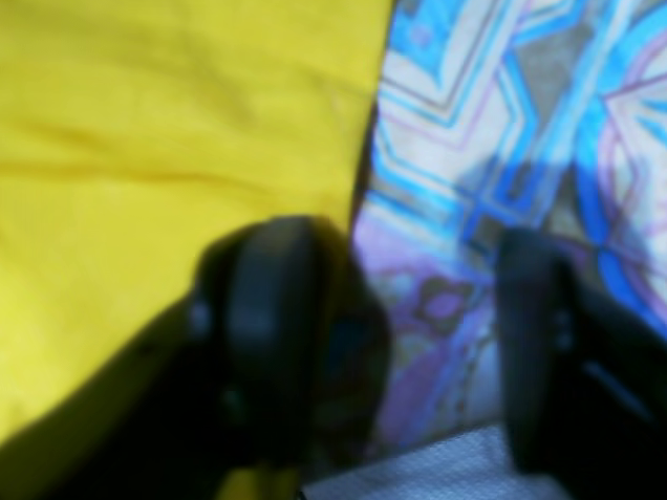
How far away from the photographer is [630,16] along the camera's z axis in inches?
4.83

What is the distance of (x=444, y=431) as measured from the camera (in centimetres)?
11.5

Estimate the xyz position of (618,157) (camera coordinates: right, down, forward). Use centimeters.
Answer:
(6.1, -2.0, 11.8)

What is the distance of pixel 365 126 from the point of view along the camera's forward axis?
4.96 inches

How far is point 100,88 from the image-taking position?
0.133 m

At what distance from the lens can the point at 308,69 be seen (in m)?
0.129

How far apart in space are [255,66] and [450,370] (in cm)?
7.7

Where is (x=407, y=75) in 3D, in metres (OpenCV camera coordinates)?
(0.016, -0.037, 0.126)

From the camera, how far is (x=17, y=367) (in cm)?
12.6

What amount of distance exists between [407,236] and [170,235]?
1.98 inches

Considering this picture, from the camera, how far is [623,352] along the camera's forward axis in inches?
2.89

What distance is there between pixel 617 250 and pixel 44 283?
0.398 ft

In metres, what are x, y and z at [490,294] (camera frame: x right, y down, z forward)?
(0.033, 0.009, 0.117)

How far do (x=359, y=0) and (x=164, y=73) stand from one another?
0.045m

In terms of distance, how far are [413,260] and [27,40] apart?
9.7cm

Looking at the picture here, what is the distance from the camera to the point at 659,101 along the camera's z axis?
0.119 m

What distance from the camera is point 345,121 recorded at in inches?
4.98

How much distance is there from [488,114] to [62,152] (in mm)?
92
